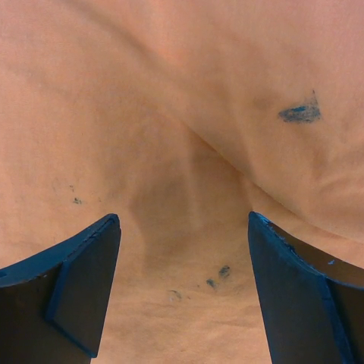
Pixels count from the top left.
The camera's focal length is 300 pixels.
Can you tell how far the spot at [40, 80] is from the camera? Tell me briefly. -> About 0.158 m from the camera.
Which one is closer up, the spot at [291, 274] or the spot at [266, 50]? Answer in a sentence. -> The spot at [291, 274] sits closer.
how far away is the orange t-shirt seen at [161, 113] from the spot at [32, 20]
Answer in a sentence. -> I'd say 0.085 m.
